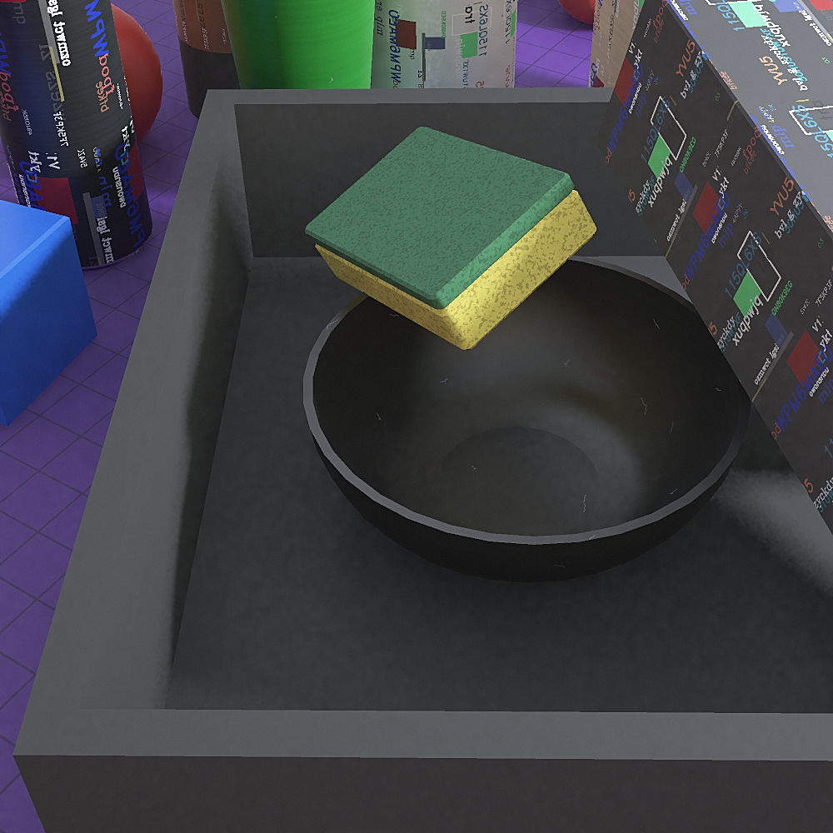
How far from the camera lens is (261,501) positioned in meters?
0.43

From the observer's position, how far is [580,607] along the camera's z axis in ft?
1.28

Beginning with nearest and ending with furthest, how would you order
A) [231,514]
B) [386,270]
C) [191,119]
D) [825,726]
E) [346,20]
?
[825,726] < [386,270] < [231,514] < [346,20] < [191,119]

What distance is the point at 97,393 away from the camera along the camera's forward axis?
0.47 m

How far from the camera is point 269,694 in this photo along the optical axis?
1.210 ft

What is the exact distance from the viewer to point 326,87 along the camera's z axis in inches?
20.53

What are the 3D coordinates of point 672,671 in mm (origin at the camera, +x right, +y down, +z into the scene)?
(76, 76, 372)

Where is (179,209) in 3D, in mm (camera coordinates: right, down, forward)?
(-82, -71, 430)

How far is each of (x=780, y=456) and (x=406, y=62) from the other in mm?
248

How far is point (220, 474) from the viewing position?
0.44m

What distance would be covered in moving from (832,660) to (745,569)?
0.04m

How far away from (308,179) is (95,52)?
0.310 feet

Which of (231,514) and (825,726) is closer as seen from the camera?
(825,726)

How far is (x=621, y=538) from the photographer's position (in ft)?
1.14

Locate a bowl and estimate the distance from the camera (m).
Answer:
[530,426], 0.447 m

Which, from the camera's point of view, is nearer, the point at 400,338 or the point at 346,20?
the point at 400,338

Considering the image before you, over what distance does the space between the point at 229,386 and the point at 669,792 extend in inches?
9.85

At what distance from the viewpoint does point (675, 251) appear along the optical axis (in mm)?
401
